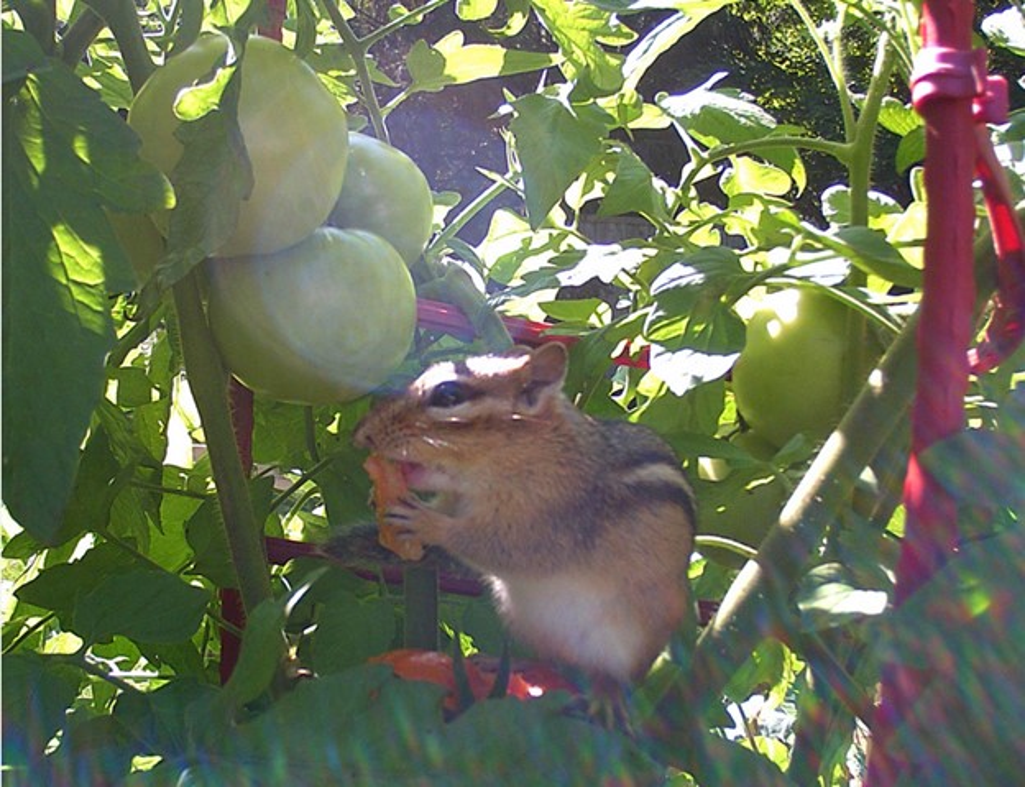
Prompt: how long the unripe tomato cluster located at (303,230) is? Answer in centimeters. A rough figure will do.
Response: About 12cm

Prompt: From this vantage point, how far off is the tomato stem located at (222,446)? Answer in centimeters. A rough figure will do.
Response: About 61cm

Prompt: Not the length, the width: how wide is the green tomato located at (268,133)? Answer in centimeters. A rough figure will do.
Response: About 7cm

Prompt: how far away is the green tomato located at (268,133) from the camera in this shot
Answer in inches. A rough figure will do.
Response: About 23in

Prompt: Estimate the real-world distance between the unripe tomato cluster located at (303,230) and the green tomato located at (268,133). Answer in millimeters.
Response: About 33mm

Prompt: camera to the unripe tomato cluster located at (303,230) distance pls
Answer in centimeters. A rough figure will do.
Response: About 60cm

